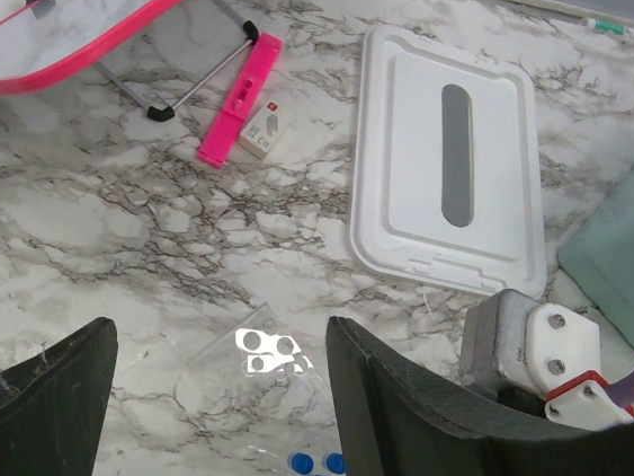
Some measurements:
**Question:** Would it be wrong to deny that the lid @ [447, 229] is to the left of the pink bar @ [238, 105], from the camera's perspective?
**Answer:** no

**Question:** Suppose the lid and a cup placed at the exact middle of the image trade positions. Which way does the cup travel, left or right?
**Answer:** right

